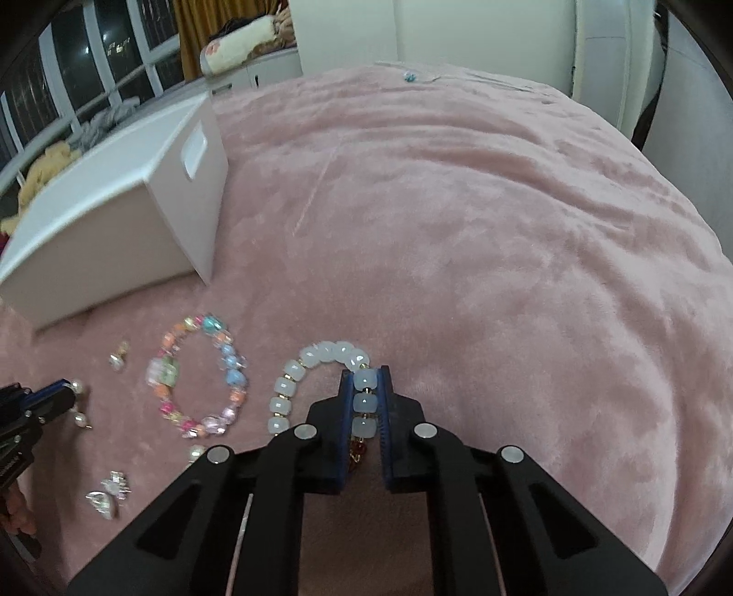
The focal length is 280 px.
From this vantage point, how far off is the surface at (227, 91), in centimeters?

Approx. 106.4 centimeters

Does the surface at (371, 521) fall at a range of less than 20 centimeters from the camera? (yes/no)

Yes

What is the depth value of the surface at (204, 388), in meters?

Approx. 0.135 meters

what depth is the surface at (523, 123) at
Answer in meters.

Approx. 0.248 meters

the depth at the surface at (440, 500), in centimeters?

Approx. 4.9 centimeters

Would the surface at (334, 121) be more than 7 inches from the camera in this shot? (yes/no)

Yes

